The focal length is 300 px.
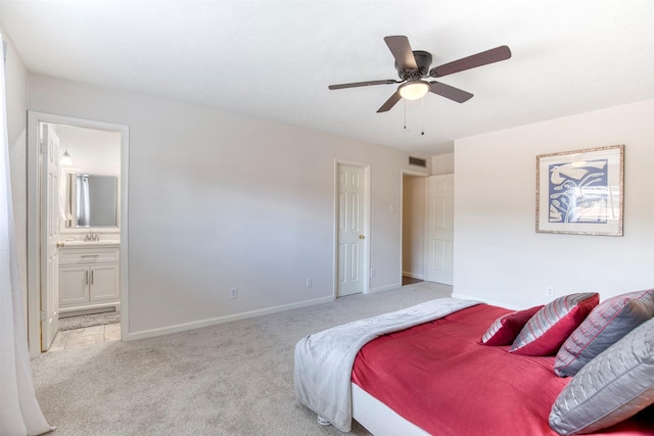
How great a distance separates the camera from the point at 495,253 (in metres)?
4.14

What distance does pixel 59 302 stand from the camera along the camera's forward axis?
12.2 feet

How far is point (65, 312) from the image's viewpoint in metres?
3.75

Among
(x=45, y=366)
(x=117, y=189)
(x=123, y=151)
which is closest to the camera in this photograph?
(x=45, y=366)

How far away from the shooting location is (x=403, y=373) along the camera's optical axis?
141 cm

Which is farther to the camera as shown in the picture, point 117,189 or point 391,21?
point 117,189

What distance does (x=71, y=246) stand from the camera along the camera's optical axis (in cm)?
377

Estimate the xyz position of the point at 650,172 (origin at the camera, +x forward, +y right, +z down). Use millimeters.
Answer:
(2998, 3231, -459)

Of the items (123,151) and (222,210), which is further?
(222,210)

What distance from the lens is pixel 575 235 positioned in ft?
11.3

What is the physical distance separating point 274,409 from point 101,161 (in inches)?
171

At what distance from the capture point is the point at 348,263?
467cm

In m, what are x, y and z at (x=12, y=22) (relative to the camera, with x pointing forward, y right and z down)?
(1.91, -2.00, -1.24)

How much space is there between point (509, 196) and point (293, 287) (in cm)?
312

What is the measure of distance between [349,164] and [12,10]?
3636mm

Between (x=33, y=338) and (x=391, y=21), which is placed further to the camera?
(x=33, y=338)

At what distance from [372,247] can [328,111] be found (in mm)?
2343

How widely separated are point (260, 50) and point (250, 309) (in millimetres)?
2779

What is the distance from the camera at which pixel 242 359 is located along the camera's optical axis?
254 centimetres

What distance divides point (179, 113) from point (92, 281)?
8.35 ft

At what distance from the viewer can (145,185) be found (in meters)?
3.00

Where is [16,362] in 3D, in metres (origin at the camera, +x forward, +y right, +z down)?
(1.60, -1.65, 0.77)

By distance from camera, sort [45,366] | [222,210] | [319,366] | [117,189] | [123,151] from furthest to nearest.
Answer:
1. [117,189]
2. [222,210]
3. [123,151]
4. [45,366]
5. [319,366]
